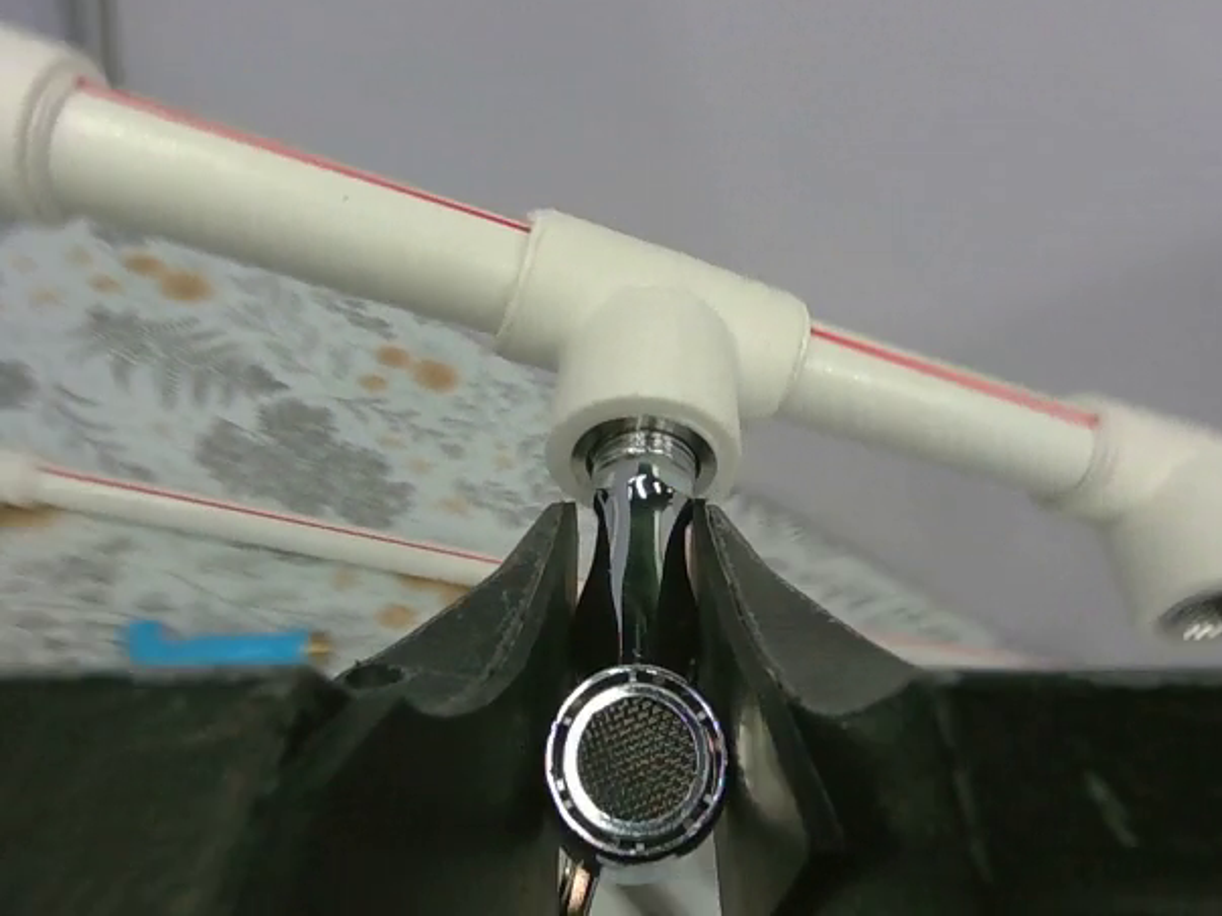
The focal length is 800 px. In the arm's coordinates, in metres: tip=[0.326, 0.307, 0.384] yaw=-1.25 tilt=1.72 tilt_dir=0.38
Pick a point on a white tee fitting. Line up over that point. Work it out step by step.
White tee fitting: at (645, 329)
Going straight down, the gripper lands at: (633, 526)
Gap right in the image ≈ -0.006 m
Gap up in the image ≈ 0.028 m
Image right, in the arm's axes = (cos(yaw), sin(yaw)) = (cos(-1.25), sin(-1.25)) = (0.315, -0.949)
Image up, in the arm's axes = (-sin(yaw), cos(yaw)) = (0.949, 0.315)
Move = gap right × image right + gap up × image up = -0.006 × (0.315, -0.949) + 0.028 × (0.949, 0.315) = (0.025, 0.015) m
New position = tip + move = (0.326, 0.307) + (0.025, 0.015) = (0.351, 0.322) m
Distance to move = √(0.025² + 0.015²) = 0.029 m
Already lined up (within 0.02 m)? 0.029 ≥ 0.02, so no
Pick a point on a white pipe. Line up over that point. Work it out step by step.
White pipe: at (862, 390)
Going straight down, the gripper lands at: (633, 526)
Gap right in the image ≈ 0.047 m
Gap up in the image ≈ 0.038 m
Image right, in the arm's axes = (cos(yaw), sin(yaw)) = (cos(-1.25), sin(-1.25)) = (0.315, -0.949)
Image up, in the arm's axes = (-sin(yaw), cos(yaw)) = (0.949, 0.315)
Move = gap right × image right + gap up × image up = 0.047 × (0.315, -0.949) + 0.038 × (0.949, 0.315) = (0.051, -0.033) m
New position = tip + move = (0.326, 0.307) + (0.051, -0.033) = (0.377, 0.274) m
Distance to move = √(0.051² + (-0.033)²) = 0.061 m
Already lined up (within 0.02 m)? 0.061 ≥ 0.02, so no
